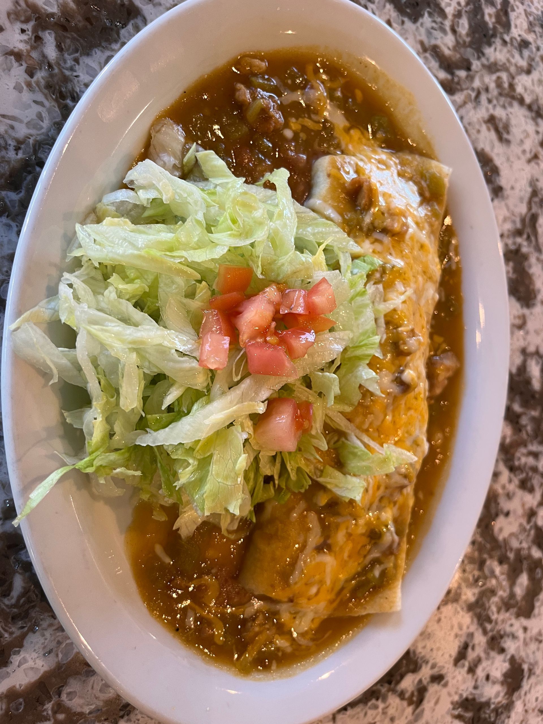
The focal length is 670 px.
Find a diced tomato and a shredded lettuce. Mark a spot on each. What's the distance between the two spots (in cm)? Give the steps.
Diced tomato: at (279, 426), depth ≈ 25.2 cm
Shredded lettuce: at (161, 344), depth ≈ 24.3 cm
Difference in the image plane ≈ 5.2 cm
Depth difference = 25.2 − 24.3 = 0.9 cm
Distance = √(difference in the image plane² + depth difference²) = √(5.2² + 0.9²) = 5.3 cm
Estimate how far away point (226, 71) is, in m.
0.302
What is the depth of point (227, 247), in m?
0.251
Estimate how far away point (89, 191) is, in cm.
26.6
